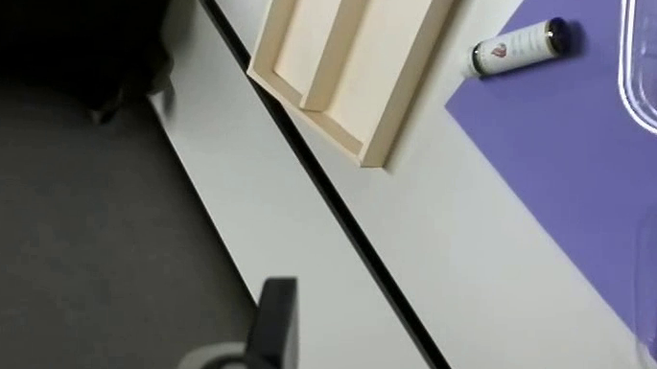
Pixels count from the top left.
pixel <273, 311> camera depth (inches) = 5.5
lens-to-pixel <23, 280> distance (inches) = 25.6
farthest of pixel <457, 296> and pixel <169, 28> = pixel <169, 28>
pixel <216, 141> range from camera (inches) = 30.5
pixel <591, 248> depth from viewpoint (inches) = 17.8
